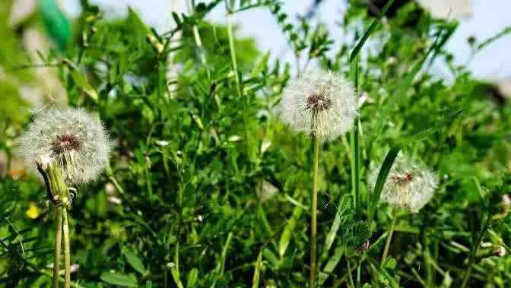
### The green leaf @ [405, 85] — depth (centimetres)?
42.8 centimetres, roughly.

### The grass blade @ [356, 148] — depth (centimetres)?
43.4 centimetres, roughly.

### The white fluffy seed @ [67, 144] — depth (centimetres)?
41.8 centimetres, roughly.

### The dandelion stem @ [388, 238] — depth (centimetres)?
44.9 centimetres, roughly.

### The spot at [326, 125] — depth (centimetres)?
43.0 centimetres, roughly.

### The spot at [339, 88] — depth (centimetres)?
44.4 centimetres, roughly.

